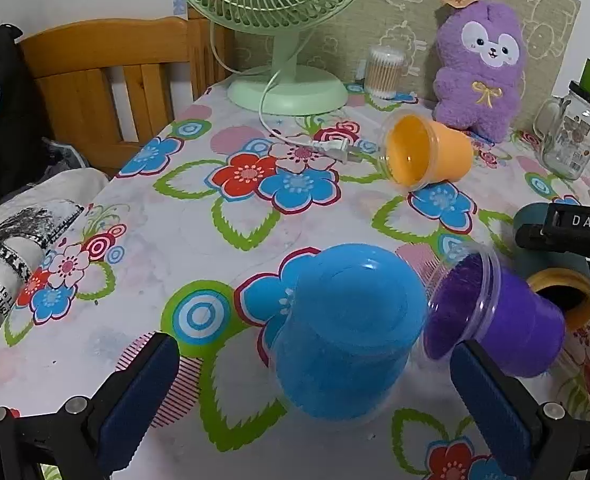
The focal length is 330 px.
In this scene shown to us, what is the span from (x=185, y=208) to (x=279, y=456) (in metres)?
0.21

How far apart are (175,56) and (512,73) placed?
54.8cm

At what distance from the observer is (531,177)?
352mm

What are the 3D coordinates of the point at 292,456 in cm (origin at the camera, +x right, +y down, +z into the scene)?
(-0.3, 11.4, 14.5)

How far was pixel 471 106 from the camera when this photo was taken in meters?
0.38

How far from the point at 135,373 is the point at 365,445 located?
5.09 inches

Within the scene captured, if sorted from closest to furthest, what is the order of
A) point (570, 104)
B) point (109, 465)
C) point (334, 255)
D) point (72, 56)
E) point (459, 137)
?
point (109, 465) < point (334, 255) < point (459, 137) < point (570, 104) < point (72, 56)

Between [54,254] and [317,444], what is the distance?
248 millimetres

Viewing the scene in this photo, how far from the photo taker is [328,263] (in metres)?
0.13

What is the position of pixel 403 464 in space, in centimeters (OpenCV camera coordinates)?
(5.7, 12.3, 14.1)

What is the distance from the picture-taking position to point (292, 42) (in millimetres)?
384

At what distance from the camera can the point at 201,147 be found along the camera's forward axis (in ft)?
1.11

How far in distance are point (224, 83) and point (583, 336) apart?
561 millimetres

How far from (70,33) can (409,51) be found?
0.68m

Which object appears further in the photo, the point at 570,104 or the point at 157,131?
the point at 157,131

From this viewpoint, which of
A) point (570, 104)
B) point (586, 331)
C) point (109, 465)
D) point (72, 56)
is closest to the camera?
point (109, 465)

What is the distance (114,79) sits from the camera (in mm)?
571

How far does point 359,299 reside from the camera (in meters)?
0.12

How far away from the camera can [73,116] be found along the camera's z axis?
629 mm

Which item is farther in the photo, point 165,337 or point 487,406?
point 165,337

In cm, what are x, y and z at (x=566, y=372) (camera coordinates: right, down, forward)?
(20.6, 10.1, 16.9)

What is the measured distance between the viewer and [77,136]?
67.4cm

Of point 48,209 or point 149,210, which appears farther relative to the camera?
point 48,209
